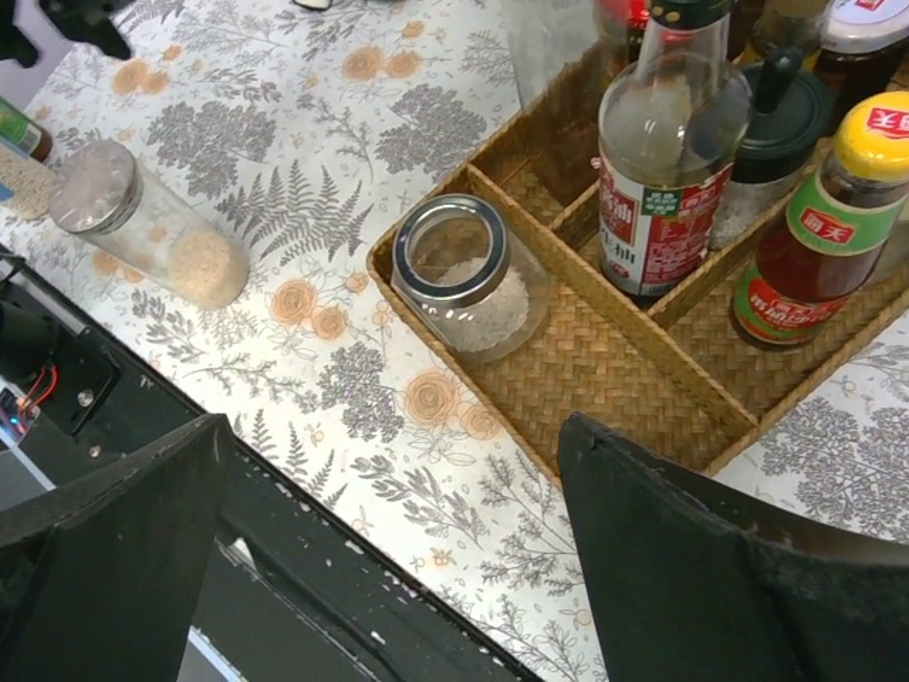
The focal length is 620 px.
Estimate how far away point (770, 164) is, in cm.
31.6
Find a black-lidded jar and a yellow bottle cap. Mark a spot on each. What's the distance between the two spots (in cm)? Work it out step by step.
Black-lidded jar: pixel (793, 98), depth ≈ 31.5 cm
Yellow bottle cap: pixel (892, 134), depth ≈ 22.1 cm
Offset in the image plane ≈ 5.8 cm
Depth offset = 31.5 - 22.1 = 9.4 cm
Total distance = sqrt(offset in the image plane^2 + depth offset^2) = sqrt(5.8^2 + 9.4^2) = 11.0 cm
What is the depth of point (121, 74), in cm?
66.8
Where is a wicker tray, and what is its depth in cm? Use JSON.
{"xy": [654, 368], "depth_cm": 40.4}
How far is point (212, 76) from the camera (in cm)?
62.2
